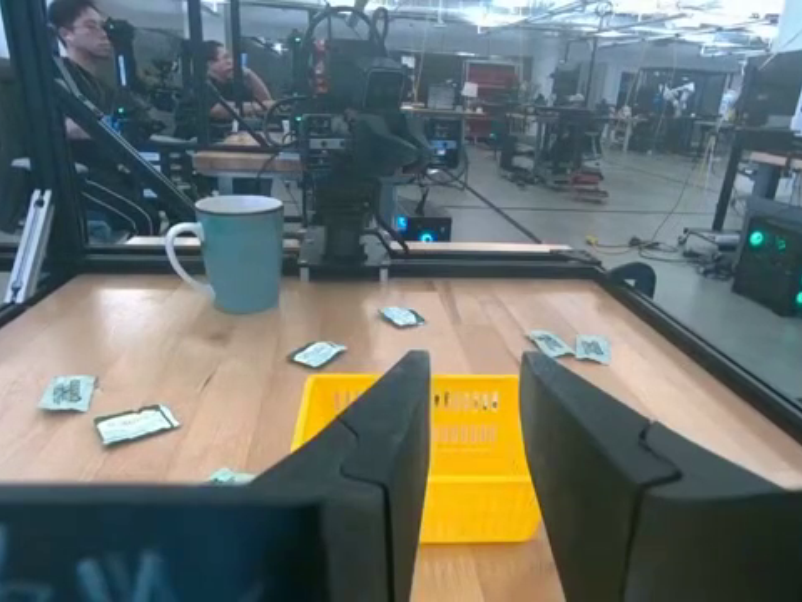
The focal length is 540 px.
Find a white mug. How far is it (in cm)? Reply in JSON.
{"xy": [238, 251], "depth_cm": 58.5}
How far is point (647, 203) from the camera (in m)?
4.638
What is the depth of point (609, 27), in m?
4.557
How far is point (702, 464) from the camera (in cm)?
6.4
